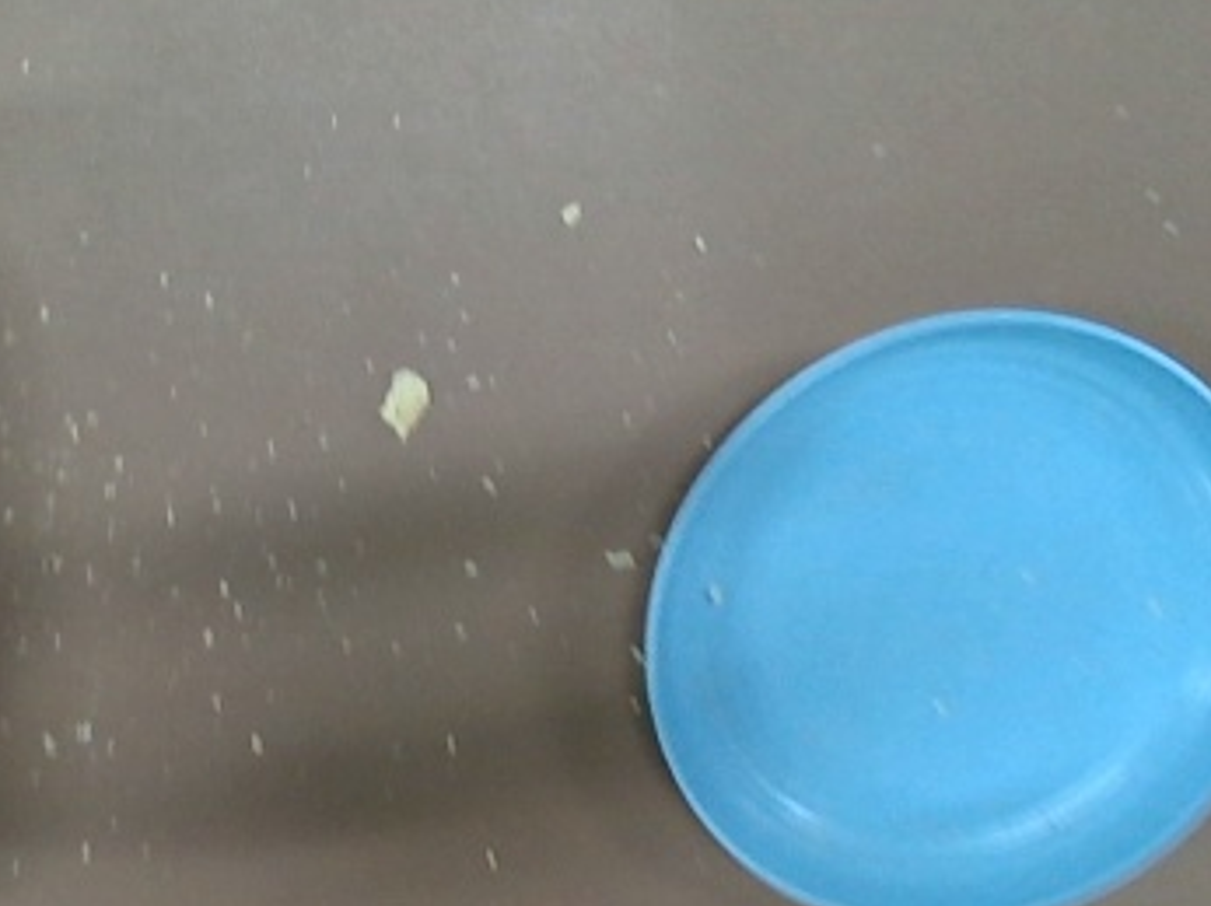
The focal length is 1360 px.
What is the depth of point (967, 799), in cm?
45.0
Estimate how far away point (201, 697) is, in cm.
45.1
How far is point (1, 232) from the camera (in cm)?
40.8
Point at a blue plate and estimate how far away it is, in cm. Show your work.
Location: (974, 631)
Endpoints: (738, 857), (1206, 389)
Span in pixels = √((1206 − 738)² + (857 − 389)²) = 662 px
True span ≈ 19.9 cm
Depth = focal length × true span / span in pixels = 1360 × 19.9 / 662 = 40.9 cm
